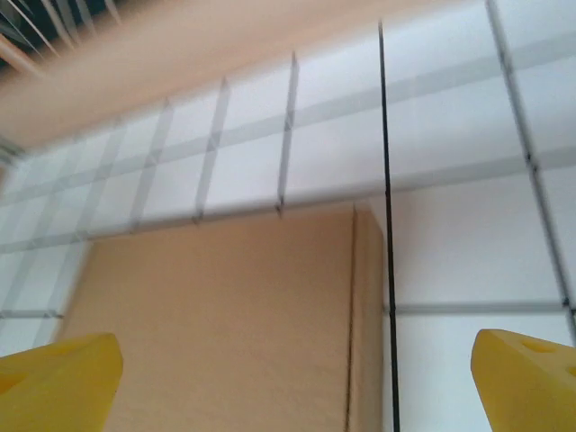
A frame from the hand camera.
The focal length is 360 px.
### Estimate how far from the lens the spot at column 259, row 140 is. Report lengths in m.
That's 0.377 metres.

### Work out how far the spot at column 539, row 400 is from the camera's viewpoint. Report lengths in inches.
Close to 2.7 inches.

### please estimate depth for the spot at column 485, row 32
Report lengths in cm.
Close to 30.5 centimetres.

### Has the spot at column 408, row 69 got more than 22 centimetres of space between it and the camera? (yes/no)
yes

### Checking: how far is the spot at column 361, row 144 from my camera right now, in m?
It's about 0.314 metres away.

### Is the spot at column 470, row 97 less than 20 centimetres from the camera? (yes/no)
no

